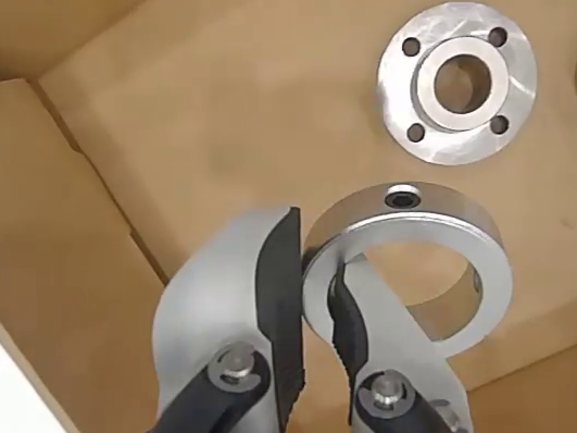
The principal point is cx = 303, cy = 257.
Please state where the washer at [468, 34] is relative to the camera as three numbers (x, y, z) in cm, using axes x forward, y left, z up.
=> (17.8, -5.4, 7.8)
